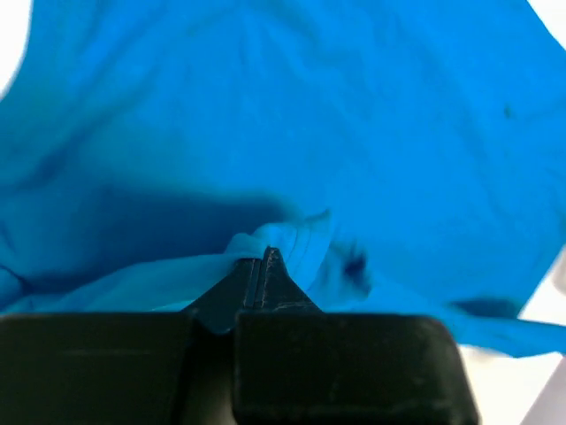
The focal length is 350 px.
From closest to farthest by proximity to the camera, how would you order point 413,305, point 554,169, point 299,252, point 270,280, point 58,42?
point 270,280, point 58,42, point 299,252, point 413,305, point 554,169

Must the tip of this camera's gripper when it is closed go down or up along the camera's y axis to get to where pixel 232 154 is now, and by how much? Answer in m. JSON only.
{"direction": "up", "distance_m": 0.060}

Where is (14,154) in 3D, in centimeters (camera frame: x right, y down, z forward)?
(-15.1, -3.5, 19.7)

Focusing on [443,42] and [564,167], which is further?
[564,167]

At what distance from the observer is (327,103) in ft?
0.863

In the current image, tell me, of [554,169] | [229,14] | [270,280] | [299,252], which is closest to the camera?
[270,280]

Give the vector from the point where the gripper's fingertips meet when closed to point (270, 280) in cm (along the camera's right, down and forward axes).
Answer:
(0.4, 0.2, -4.7)

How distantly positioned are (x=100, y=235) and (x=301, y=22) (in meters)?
0.198

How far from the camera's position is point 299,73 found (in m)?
0.247

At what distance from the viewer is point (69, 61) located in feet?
0.633

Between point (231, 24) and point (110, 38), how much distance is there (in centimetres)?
7.2

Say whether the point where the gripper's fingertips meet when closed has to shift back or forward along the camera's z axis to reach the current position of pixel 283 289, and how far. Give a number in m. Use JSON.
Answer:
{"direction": "back", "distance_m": 0.054}

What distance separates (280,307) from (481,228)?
15.14 inches

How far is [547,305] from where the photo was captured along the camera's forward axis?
0.518m

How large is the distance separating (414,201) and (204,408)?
317 mm

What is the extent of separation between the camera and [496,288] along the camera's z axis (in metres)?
0.443

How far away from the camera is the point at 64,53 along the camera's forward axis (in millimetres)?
191

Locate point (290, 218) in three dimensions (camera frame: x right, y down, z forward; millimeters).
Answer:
(12, 2, 283)

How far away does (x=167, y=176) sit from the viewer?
0.767 ft

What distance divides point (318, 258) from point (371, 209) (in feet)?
0.247

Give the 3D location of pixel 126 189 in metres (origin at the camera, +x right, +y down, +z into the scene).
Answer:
(-0.098, -0.017, 0.226)

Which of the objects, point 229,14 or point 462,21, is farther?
point 462,21

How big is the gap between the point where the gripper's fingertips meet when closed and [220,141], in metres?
0.119

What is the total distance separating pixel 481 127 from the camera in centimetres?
33.6

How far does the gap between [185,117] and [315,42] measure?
106 millimetres

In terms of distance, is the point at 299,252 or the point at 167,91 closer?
the point at 167,91

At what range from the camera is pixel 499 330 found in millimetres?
412
